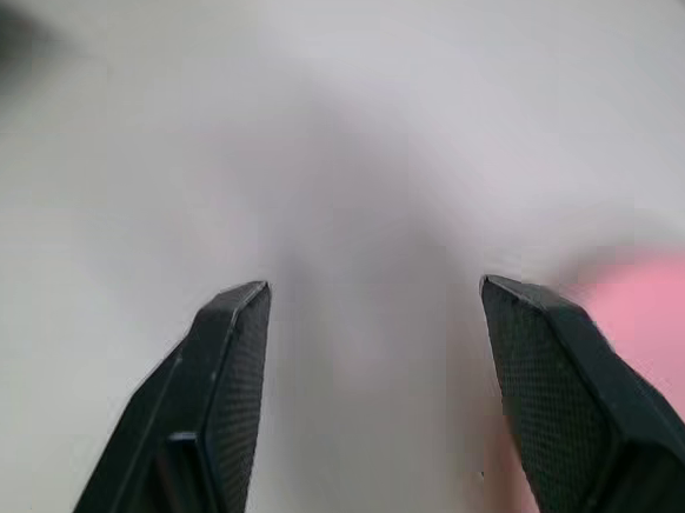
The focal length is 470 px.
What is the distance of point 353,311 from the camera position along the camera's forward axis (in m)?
0.155

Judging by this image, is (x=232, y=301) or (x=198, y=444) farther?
(x=232, y=301)

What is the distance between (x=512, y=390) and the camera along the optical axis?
3.34 inches

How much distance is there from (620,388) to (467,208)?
13.9cm

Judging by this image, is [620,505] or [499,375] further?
[499,375]

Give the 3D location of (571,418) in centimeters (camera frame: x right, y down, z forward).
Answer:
(3.2, 2.3, 6.6)

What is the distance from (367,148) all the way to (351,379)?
9.8 centimetres

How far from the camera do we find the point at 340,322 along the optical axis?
0.151 metres

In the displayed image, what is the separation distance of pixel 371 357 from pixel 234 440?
81mm

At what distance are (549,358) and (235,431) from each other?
49 mm

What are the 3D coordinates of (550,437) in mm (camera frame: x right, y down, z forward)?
(32, 28, 71)

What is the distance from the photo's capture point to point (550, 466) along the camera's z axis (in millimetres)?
71

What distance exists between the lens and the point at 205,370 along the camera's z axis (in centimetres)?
6.5

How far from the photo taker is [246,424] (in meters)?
0.074

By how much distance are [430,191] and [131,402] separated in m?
0.154

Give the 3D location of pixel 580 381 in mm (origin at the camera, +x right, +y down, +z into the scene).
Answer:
(33, 17, 64)

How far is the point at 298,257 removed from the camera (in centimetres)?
16.1

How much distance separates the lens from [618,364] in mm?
66

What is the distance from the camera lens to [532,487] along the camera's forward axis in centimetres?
7.6
